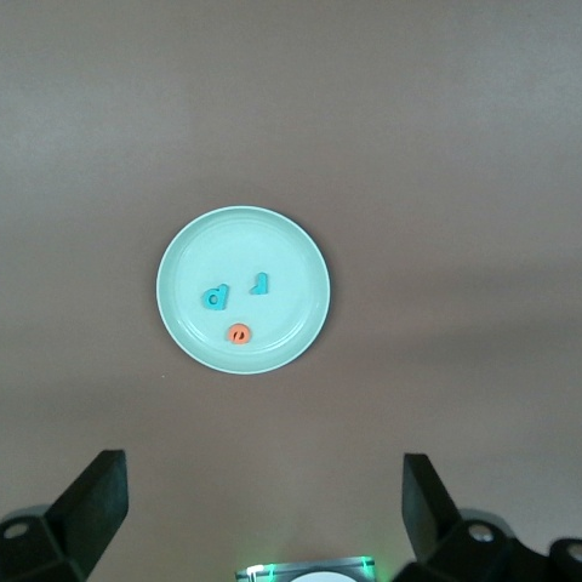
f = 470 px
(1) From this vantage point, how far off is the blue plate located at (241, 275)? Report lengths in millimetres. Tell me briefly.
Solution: The distance between the lens and the blue plate located at (241, 275) is 558 millimetres.
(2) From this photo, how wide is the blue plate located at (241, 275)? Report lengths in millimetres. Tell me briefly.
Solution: The breadth of the blue plate located at (241, 275) is about 198 millimetres.
